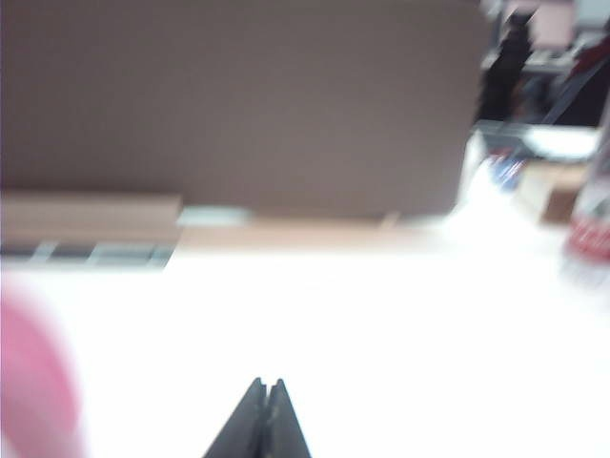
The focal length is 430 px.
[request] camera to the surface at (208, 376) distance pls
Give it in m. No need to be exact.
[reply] 0.39
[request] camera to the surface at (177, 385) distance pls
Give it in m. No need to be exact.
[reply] 0.38
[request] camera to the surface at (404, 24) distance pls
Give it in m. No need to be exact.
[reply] 0.55
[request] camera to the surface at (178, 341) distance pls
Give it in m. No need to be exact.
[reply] 0.43
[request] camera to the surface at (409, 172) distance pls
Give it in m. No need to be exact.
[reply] 0.66
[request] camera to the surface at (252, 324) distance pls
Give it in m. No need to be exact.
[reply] 0.46
